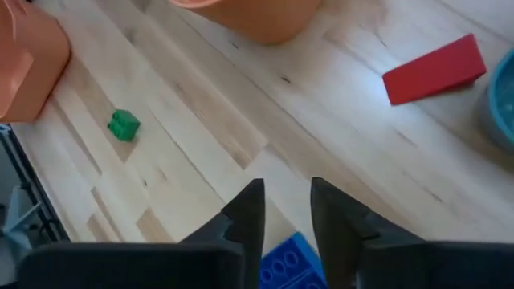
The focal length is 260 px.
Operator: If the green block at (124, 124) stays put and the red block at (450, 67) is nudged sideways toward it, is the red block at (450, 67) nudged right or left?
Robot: Left.
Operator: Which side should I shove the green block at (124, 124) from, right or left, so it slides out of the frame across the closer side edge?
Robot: Right.
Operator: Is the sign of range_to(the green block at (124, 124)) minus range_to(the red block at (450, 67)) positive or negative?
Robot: Positive.
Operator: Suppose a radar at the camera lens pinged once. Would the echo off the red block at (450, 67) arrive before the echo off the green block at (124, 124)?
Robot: Yes.
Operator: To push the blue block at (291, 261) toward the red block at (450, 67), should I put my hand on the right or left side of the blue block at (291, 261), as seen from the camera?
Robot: Left.
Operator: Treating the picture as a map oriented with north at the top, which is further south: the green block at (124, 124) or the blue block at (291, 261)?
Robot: The blue block.
